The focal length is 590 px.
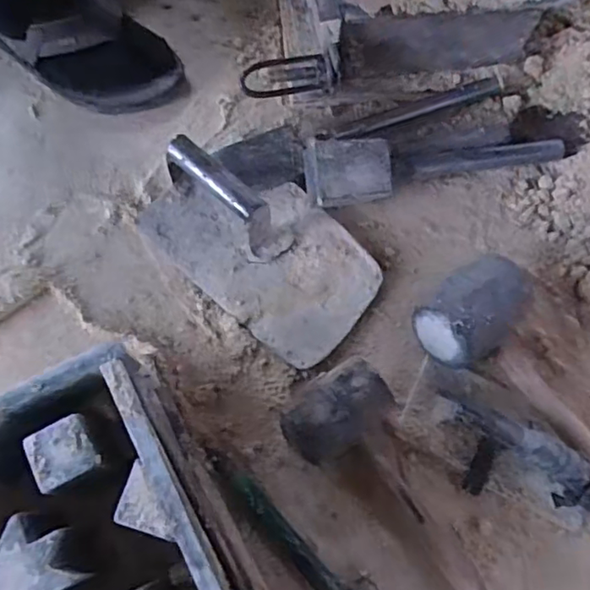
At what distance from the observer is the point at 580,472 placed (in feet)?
1.556

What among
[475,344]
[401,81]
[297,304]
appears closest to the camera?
[475,344]

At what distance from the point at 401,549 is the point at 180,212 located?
0.368m

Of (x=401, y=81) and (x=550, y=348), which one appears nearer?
(x=550, y=348)

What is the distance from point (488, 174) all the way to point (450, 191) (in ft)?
0.154

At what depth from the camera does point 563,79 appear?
2.072 feet

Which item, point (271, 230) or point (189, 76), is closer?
point (271, 230)

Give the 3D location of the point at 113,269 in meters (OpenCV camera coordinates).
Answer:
(-0.175, -0.025, 0.571)

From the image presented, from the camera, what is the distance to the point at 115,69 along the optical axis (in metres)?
0.620

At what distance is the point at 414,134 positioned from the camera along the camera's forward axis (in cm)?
62.4

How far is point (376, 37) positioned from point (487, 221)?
20.9 cm

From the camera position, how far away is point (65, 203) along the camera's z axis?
0.598 m

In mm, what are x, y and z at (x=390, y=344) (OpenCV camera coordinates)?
(89, 46, 550)

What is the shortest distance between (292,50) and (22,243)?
0.346 meters

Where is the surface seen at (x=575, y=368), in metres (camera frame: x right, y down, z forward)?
(0.264, 0.069, 0.559)

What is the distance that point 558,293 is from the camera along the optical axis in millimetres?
577

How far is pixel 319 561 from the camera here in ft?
1.558

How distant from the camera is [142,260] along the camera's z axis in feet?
1.881

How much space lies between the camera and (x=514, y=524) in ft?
1.689

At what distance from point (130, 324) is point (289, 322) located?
147 mm

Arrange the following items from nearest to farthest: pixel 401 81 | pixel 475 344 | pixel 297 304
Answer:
pixel 475 344 < pixel 297 304 < pixel 401 81

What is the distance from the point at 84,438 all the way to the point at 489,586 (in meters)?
0.356

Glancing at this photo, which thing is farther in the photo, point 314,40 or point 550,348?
point 314,40
